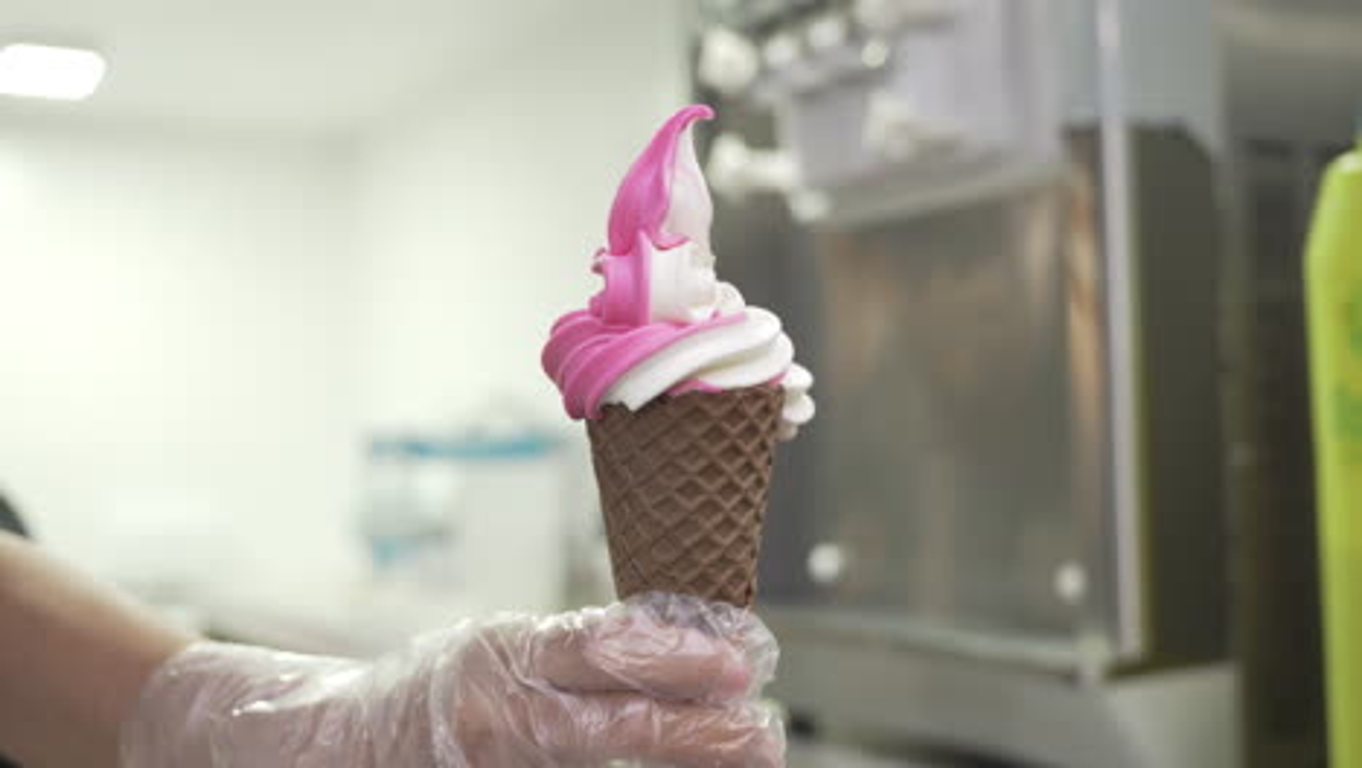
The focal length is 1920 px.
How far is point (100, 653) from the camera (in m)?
0.706
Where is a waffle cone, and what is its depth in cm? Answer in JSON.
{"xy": [688, 490], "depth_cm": 57.5}
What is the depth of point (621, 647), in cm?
56.3
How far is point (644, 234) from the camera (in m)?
0.568
